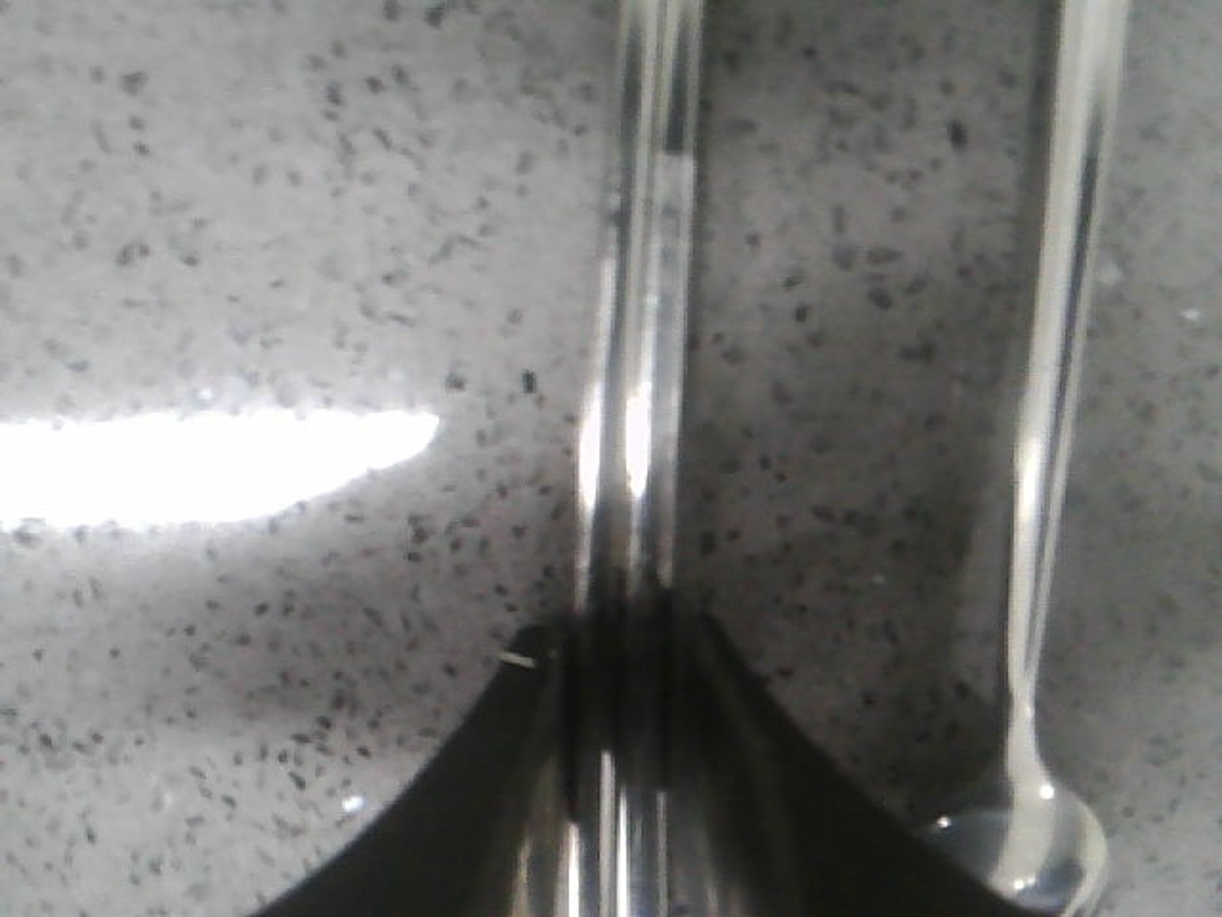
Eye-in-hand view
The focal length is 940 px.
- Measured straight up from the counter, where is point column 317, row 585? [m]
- Its height is 0.000 m.
